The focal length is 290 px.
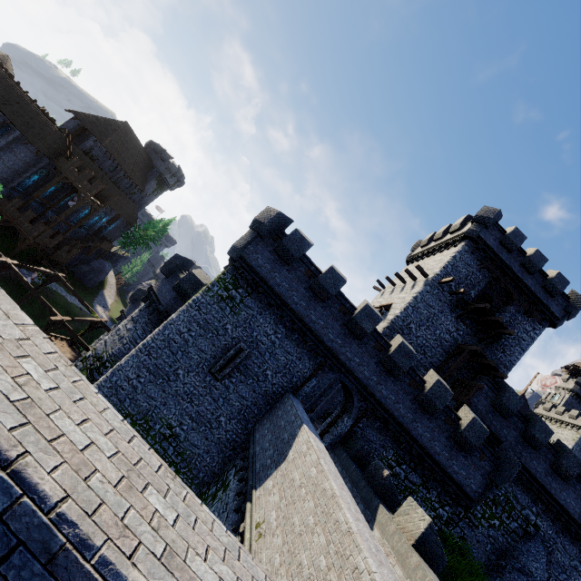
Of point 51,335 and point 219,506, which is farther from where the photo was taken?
point 51,335

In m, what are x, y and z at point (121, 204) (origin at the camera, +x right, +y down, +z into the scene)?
(-30.51, -15.46, 52.34)

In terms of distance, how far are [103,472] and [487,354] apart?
2778 cm

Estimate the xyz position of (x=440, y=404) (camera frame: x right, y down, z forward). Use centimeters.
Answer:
(862, 654, 1667)

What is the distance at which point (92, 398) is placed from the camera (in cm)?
212

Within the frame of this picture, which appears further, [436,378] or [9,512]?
[436,378]

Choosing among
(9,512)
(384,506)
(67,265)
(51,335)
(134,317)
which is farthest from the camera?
(67,265)

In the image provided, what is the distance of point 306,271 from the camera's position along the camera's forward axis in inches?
675

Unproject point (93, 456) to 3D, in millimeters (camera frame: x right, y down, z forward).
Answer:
(-1173, 984, 1726)

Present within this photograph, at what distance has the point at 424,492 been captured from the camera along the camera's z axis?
55.7 feet

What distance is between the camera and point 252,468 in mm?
11203

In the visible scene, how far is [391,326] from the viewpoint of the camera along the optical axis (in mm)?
22688

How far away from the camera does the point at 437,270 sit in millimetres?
24047

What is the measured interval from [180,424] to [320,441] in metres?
9.09

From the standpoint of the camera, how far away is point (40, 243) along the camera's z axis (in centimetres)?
3484

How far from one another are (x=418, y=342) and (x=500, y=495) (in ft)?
37.6

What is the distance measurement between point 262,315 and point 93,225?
4838 centimetres

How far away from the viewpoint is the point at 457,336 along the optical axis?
23203mm

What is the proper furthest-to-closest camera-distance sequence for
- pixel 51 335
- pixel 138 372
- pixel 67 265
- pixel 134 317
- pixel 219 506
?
1. pixel 67 265
2. pixel 51 335
3. pixel 134 317
4. pixel 138 372
5. pixel 219 506

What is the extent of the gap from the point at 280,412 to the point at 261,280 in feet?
23.5

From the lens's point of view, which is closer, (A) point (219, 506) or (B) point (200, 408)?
(A) point (219, 506)

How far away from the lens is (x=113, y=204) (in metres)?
49.9

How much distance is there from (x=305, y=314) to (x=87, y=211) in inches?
1871
